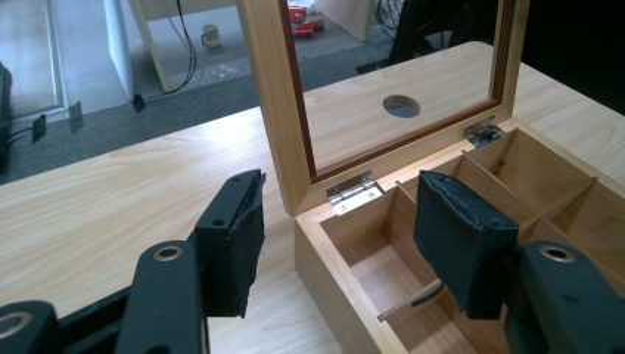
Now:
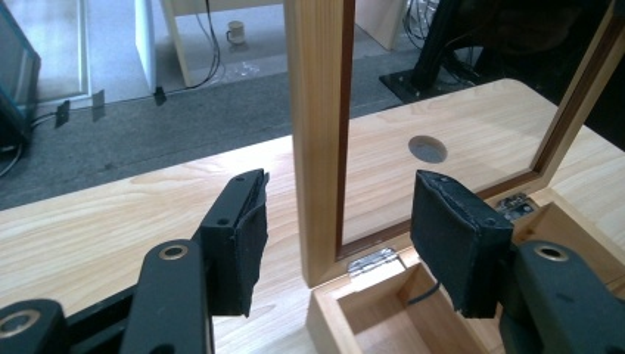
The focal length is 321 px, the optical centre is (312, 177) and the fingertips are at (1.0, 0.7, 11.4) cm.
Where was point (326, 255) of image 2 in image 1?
[303, 186]
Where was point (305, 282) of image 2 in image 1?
[287, 213]
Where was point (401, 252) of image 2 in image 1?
[379, 180]
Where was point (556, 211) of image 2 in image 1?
[522, 136]
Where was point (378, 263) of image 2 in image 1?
[356, 190]
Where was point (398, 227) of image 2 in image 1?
[372, 155]
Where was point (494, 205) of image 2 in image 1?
[462, 134]
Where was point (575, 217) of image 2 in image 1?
[539, 138]
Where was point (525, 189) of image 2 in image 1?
[491, 118]
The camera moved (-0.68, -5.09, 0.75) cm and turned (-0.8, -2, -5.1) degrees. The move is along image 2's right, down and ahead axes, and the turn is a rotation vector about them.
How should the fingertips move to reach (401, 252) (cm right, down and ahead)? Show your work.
In image 1: (379, 180)
Lens distortion: small
With the camera's turn undone = (379, 180) rotated by (0.8, 2, 5.1) degrees = (390, 182)
Parallax in y = 182 - 252 = -70 px
Pixels from centre = 182 - 177 = 5 px
Depth = (focal length * move down - pixels from centre * move ahead) / parallax = (321 * (-5.09) - 5 * 0.75) / (-70) = (-1633.89 - 3.75) / (-70) = -1637.64 / (-70) = 23.4 cm
Right of the camera = (x - centre x) * depth / focal length = (401 - 312) * 23.4 / 321 = 6.5 cm
Down from the camera = (y - centre y) * depth / focal length = (252 - 177) * 23.4 / 321 = 5.5 cm
Offset = (right, down, depth) - fingertips = (6.5, 5.5, 23.4) - (1.0, 0.7, 11.4) = (5.5, 4.8, 12.0) cm
Would the fingertips close on that exact spot? no
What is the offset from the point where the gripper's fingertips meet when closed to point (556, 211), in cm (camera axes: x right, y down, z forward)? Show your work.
In image 1: (522, 136)
Lens distortion: small
With the camera's turn undone = (522, 136) rotated by (0.8, 2, 5.1) degrees = (542, 150)
Parallax in y = 150 - 211 = -61 px
Pixels from centre = 150 - 177 = -27 px
Depth = (focal length * move down - pixels from centre * move ahead) / parallax = (321 * (-5.09) - (-27) * 0.75) / (-61) = (-1633.89 - (-20.25)) / (-61) = -1613.64 / (-61) = 26.5 cm
Right of the camera ≈ 20.4 cm
Down from the camera ≈ 2.9 cm
Offset = (right, down, depth) - fingertips = (20.4, 2.9, 26.5) - (1.0, 0.7, 11.4) = (19.4, 2.2, 15.1) cm
Would the fingertips close on that exact spot? no
